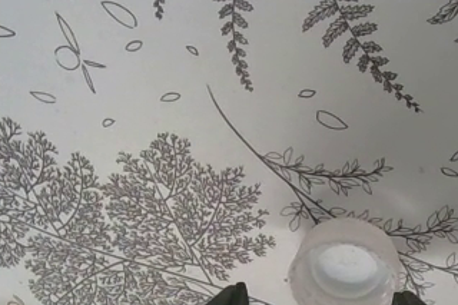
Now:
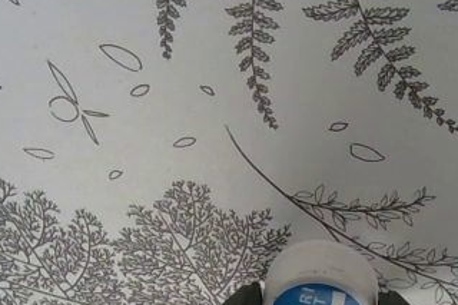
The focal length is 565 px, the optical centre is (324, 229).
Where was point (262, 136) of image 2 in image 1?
[239, 97]
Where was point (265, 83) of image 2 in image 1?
[243, 48]
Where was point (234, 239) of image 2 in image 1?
[209, 193]
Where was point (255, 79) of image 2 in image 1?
[235, 43]
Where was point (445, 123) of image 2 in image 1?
[403, 98]
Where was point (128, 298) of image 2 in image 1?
[112, 241]
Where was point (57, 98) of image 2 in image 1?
[62, 47]
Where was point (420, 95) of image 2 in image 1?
[381, 69]
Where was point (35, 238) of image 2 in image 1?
[34, 176]
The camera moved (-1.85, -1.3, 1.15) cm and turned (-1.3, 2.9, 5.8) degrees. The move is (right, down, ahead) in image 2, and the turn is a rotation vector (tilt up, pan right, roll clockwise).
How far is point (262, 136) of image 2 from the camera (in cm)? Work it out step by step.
In image 1: (239, 97)
Lens distortion: small
Without the rotation = (239, 97) rotated by (1.3, -2.9, -5.8) degrees = (195, 93)
Parallax in x = 195 − 262 = -67 px
Pixels from centre = 195 − 324 = -129 px
Depth = (focal length × move right − pixels from centre × move ahead) ÷ parallax = (565 × (-1.85) − (-129) × 1.15) ÷ (-67) = (-1045.25 − (-148.35)) ÷ (-67) = -896.9 ÷ (-67) = 13.4 cm
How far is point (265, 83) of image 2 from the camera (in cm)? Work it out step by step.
In image 1: (243, 48)
Lens distortion: small
Without the rotation = (243, 48) rotated by (1.3, -2.9, -5.8) degrees = (194, 43)
Parallax in x = 194 − 265 = -71 px
Pixels from centre = 194 − 324 = -130 px
Depth = (focal length × move right − pixels from centre × move ahead) ÷ parallax = (565 × (-1.85) − (-130) × 1.15) ÷ (-71) = (-1045.25 − (-149.5)) ÷ (-71) = -895.75 ÷ (-71) = 12.6 cm
